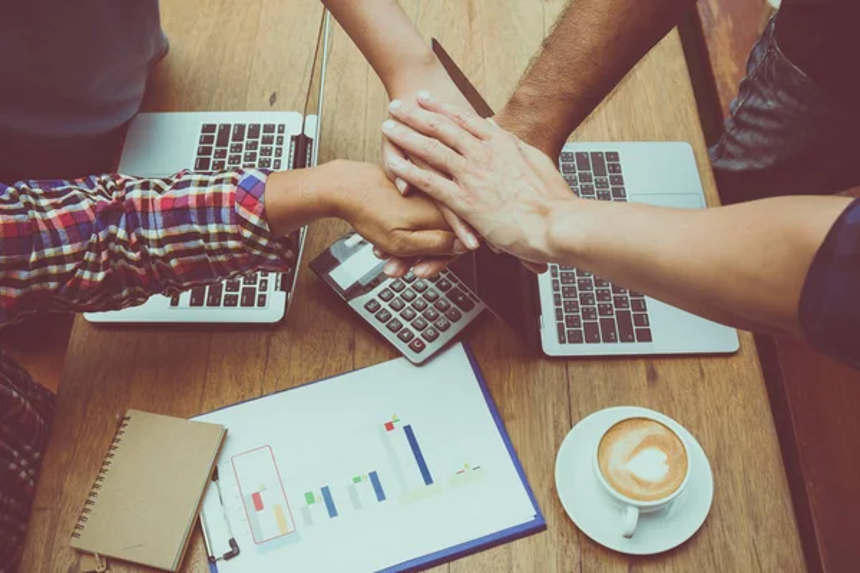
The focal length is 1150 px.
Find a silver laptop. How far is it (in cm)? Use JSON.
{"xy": [222, 153], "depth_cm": 139.7}
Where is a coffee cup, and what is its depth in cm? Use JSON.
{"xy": [641, 466], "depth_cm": 116.3}
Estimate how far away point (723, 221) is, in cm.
107.9
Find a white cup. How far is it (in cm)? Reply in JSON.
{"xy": [637, 504], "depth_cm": 114.4}
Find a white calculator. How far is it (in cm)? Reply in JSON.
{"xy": [399, 298], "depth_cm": 129.9}
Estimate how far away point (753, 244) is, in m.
1.044
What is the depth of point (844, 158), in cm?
155.9
